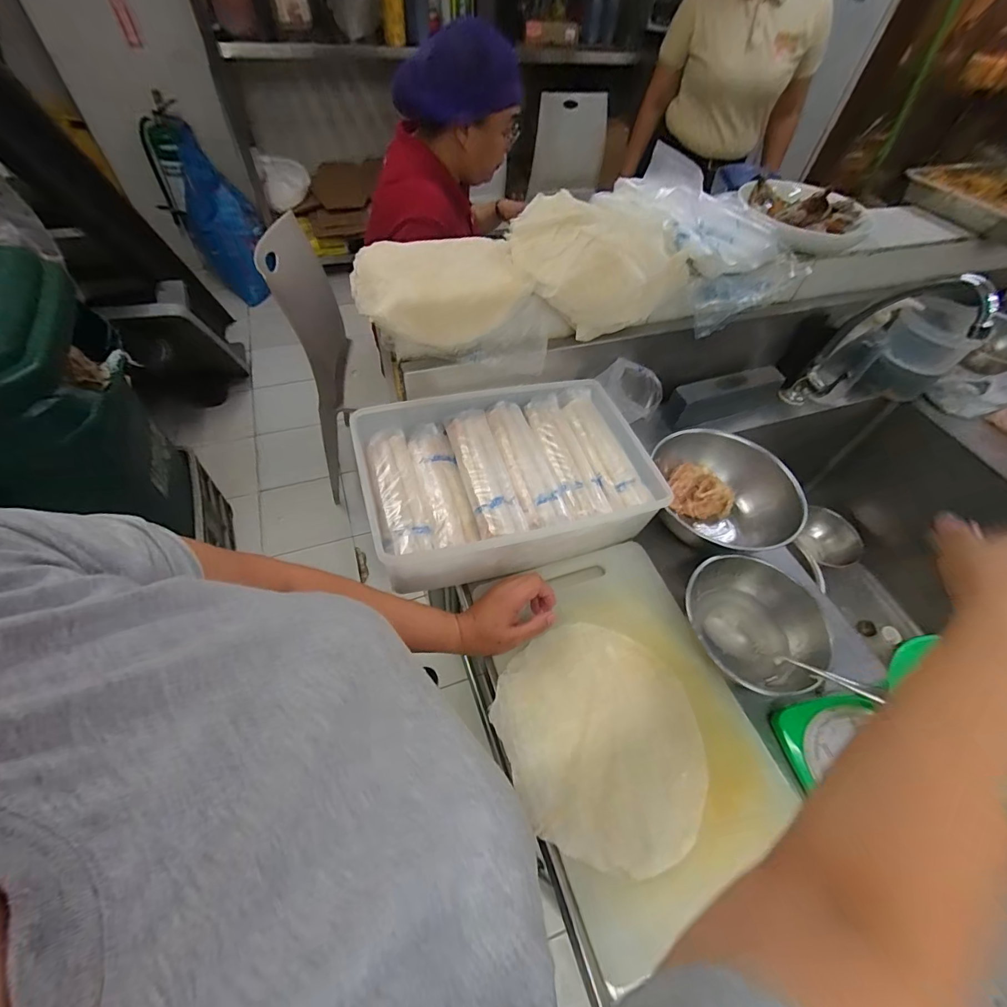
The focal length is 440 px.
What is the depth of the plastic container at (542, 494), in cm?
61.8
